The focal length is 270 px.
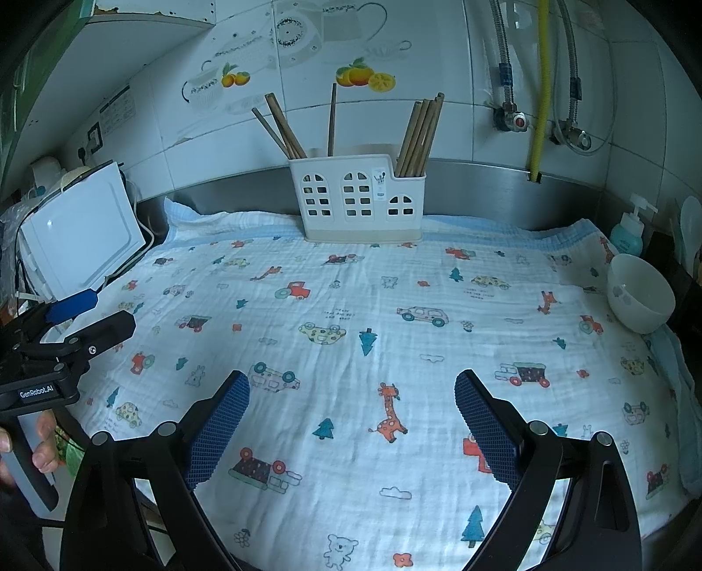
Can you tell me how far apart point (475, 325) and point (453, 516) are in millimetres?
191

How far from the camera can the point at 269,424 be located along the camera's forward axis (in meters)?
0.201

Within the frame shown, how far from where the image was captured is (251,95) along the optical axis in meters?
0.374

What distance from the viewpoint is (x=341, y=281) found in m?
0.340

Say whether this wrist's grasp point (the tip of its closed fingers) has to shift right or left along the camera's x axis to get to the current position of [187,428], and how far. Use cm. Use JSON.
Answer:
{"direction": "left", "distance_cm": 4.9}

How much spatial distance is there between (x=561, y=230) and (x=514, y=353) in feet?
1.037

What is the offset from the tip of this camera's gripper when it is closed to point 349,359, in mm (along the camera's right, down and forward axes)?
(-1, 20, 118)

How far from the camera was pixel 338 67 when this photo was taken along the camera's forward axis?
1.085ft

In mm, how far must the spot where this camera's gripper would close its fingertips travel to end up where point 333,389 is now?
105

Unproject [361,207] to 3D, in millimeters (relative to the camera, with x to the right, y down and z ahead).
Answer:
(16, -133, 377)

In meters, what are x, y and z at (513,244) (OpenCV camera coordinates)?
(0.271, -0.090, 0.384)

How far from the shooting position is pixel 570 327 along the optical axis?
236 millimetres

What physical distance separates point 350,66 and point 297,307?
402 mm

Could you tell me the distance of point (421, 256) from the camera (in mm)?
372

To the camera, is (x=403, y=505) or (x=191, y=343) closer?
(x=403, y=505)

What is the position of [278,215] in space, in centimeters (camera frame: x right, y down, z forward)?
(-13.7, -16.1, 49.0)

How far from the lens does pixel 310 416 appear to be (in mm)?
206

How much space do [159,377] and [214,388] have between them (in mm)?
82

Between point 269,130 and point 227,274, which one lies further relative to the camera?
point 227,274

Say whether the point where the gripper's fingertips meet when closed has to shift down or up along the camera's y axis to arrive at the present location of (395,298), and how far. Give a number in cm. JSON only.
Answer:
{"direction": "up", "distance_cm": 3.7}

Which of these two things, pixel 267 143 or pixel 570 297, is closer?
pixel 570 297

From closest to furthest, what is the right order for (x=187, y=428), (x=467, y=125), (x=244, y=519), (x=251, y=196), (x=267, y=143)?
(x=187, y=428) < (x=244, y=519) < (x=467, y=125) < (x=267, y=143) < (x=251, y=196)

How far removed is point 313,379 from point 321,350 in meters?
0.034

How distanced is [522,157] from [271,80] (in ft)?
1.556

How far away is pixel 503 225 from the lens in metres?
0.428

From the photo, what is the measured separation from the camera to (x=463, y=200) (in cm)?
43.0

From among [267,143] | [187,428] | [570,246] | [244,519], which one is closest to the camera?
[187,428]
